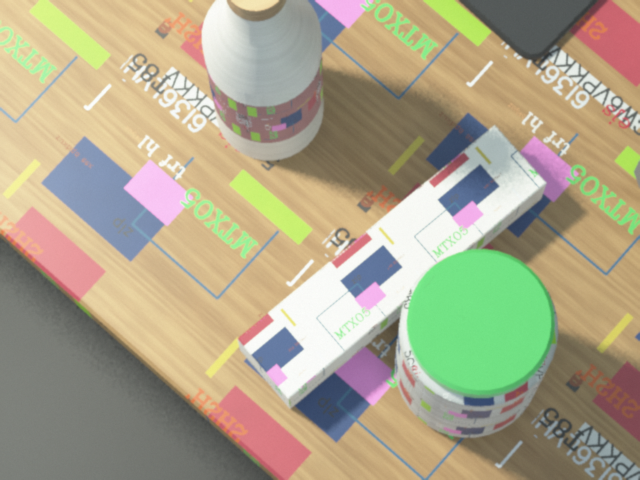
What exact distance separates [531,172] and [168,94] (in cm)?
20.9

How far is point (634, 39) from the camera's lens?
1397 millimetres

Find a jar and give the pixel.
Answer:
(474, 342)

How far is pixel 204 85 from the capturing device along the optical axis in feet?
4.572

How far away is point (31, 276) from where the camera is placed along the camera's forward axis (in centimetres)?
199.3

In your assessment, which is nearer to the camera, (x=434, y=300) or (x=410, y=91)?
(x=434, y=300)

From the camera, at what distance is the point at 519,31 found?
54.72 inches

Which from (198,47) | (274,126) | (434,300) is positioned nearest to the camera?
(434,300)

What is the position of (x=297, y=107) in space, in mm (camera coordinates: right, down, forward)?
(-12, -68, 1294)

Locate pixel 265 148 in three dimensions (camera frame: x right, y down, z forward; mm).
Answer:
(-30, -50, 1358)

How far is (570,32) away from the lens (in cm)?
139.8

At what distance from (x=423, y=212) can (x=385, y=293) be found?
48 millimetres

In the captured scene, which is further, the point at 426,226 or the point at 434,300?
the point at 426,226

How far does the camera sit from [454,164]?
1.342 meters

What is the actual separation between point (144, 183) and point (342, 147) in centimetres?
11.1

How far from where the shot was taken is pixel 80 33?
4.595ft

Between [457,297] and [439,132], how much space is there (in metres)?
0.187

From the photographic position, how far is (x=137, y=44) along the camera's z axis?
4.590 ft
